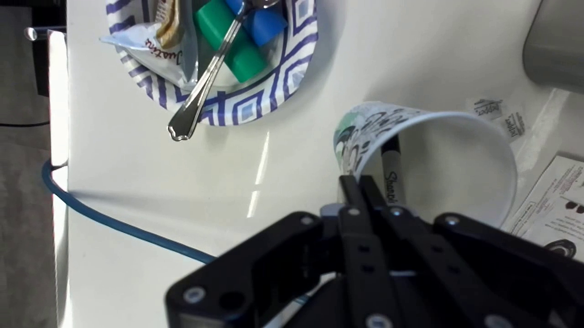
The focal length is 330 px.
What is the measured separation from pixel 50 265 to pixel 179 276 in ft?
4.562

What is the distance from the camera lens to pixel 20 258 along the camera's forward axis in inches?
54.38

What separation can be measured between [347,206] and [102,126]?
0.262 m

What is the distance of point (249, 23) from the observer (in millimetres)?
246

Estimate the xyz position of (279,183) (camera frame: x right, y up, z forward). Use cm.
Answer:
(-1.5, -1.9, 33.7)

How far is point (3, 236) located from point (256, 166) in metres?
1.532

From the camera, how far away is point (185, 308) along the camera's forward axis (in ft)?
0.264

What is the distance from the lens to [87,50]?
275 mm

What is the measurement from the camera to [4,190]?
4.135ft

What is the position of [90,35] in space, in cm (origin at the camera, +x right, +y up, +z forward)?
(-16.5, 10.5, 27.1)

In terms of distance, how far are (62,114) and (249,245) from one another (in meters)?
0.333

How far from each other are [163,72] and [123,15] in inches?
1.76

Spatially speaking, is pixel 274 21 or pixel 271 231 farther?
pixel 274 21

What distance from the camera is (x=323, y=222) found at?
0.421ft

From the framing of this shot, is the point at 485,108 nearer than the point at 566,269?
No

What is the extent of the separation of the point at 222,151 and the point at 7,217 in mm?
1454

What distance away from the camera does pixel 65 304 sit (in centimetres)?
39.8

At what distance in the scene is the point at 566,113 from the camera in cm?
32.9

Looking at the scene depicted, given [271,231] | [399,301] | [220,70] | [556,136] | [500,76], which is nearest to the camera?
[399,301]

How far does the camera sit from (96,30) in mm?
269

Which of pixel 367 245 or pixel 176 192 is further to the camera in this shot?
pixel 176 192

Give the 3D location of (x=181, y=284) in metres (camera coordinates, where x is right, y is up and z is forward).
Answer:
(-0.030, -0.032, 0.089)

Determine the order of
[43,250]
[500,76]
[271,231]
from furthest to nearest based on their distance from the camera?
[43,250] → [500,76] → [271,231]
